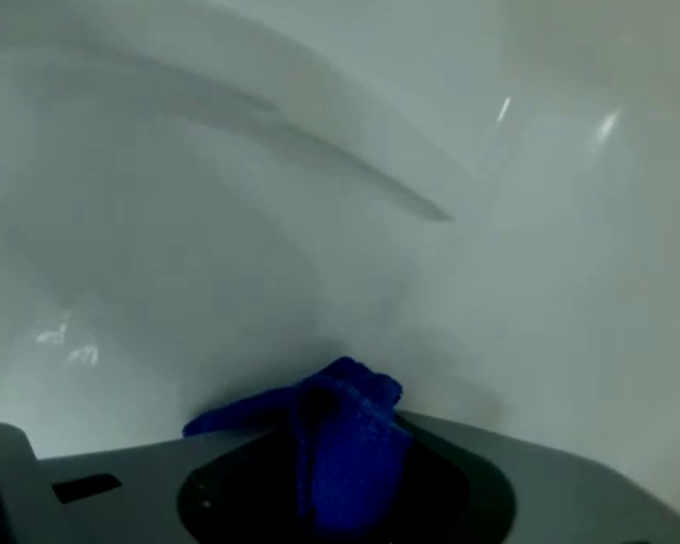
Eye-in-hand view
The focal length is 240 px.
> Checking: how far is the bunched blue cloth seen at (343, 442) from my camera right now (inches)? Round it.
3
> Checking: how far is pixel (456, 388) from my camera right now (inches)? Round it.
3
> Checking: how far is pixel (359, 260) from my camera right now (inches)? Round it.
3
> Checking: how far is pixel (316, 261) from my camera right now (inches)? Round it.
3
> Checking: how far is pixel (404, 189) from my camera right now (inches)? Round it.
3
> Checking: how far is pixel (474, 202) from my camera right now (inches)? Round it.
3
